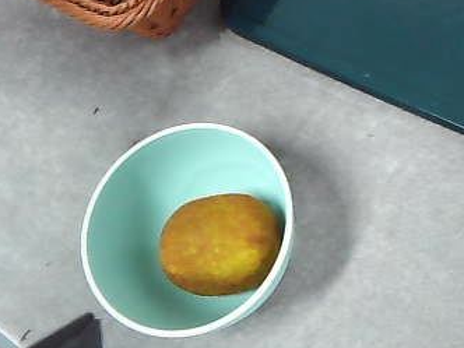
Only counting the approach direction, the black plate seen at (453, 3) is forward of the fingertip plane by 0.32m.
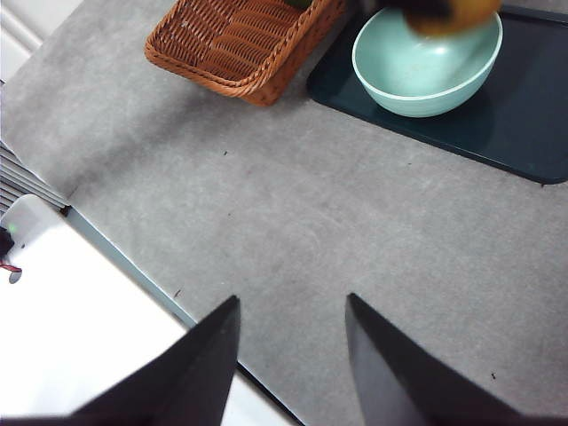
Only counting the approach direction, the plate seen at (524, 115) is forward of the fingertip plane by 0.24m.
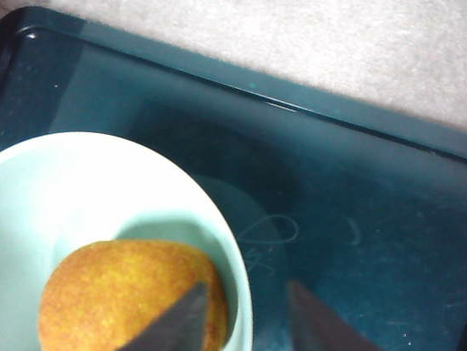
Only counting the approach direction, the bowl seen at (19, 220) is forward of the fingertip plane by 0.04m.
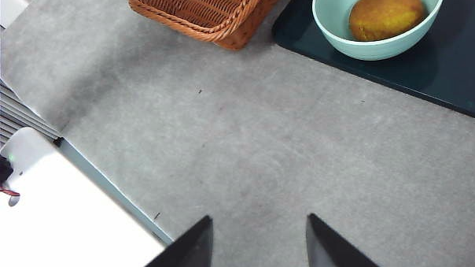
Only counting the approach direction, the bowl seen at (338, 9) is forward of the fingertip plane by 0.31m.
